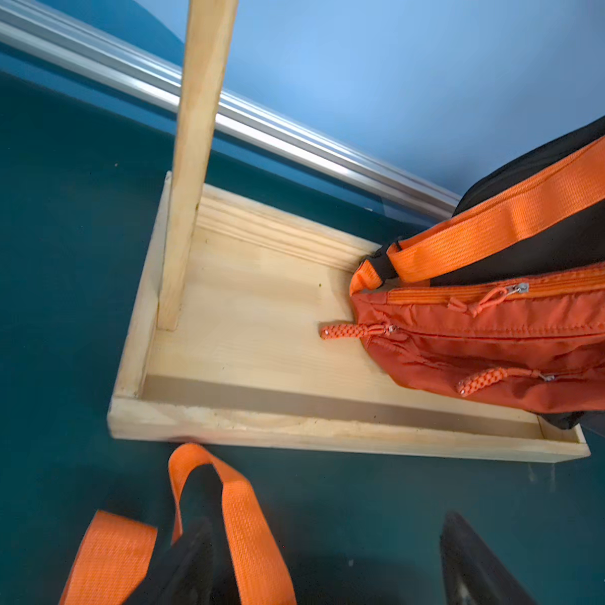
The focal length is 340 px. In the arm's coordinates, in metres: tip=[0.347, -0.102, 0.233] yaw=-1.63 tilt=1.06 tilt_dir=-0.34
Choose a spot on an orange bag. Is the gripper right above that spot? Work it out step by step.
Orange bag: at (591, 337)
Where the gripper would land: (204, 529)
Offset right in the image ~ 0.248 m
Offset up in the image ~ 0.124 m
Image right, in the arm's axes = (cos(yaw), sin(yaw)) = (cos(-1.63), sin(-1.63)) = (-0.059, -0.998)
Image up, in the arm's axes = (-sin(yaw), cos(yaw)) = (0.998, -0.059)
Move = offset right * image right + offset up * image up = 0.248 * (-0.059, -0.998) + 0.124 * (0.998, -0.059) = (0.109, -0.255) m
Target = tip + move = (0.347, -0.102) + (0.109, -0.255) = (0.456, -0.357) m
Length of the move = sqrt(0.109**2 + (-0.255)**2) = 0.277 m
Lined up (within 0.02 m)? 0.277 >= 0.02, so no
